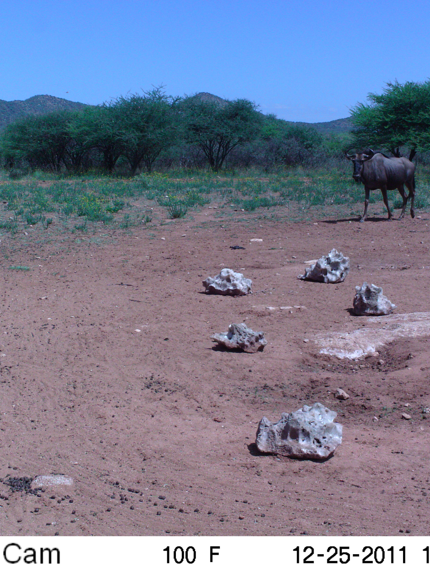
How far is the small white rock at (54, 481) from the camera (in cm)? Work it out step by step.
Opposite edges: (30, 483), (72, 479)
Actual span ≈ 23.8 cm
Span in the image = √((72 − 30)² + (483 − 479)²) = 42 px
Focal length ≈ 580 px
Depth = focal length × actual span / span in the image = 580 × 23.8 / 42 = 328.7 cm
